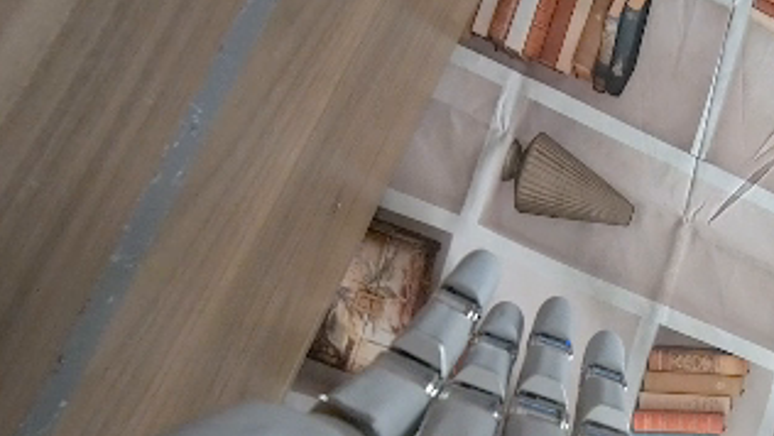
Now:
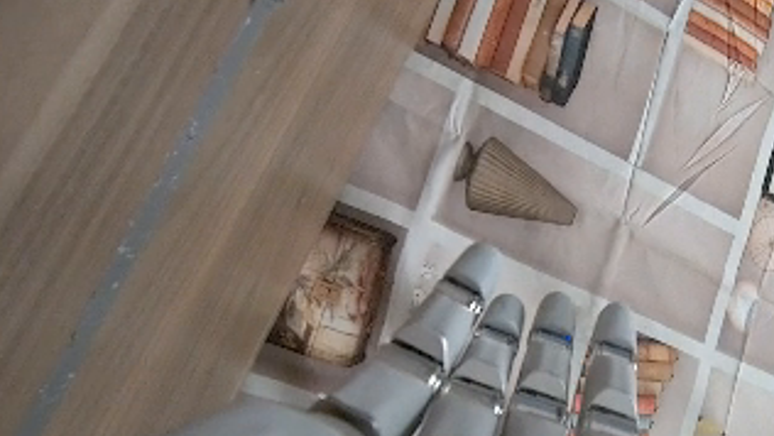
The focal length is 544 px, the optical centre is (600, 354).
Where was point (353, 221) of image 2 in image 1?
[396, 228]
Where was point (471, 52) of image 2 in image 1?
[519, 42]
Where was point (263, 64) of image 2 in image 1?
[281, 45]
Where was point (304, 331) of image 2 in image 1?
[346, 346]
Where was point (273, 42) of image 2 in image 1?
[291, 19]
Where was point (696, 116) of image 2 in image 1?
[767, 100]
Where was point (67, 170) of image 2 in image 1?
[26, 160]
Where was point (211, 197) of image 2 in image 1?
[228, 199]
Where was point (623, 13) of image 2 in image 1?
out of view
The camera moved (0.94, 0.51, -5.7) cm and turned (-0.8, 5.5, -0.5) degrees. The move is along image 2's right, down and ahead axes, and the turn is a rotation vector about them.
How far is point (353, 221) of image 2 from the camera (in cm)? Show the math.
Match in image 1: (396, 228)
Lens distortion: small, but non-square pixels can throw off triangulation
Depth by eye ≈ 54.4 cm
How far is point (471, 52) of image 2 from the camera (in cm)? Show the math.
Match in image 1: (519, 42)
Lens distortion: small, but non-square pixels can throw off triangulation
Depth by eye ≈ 58.0 cm
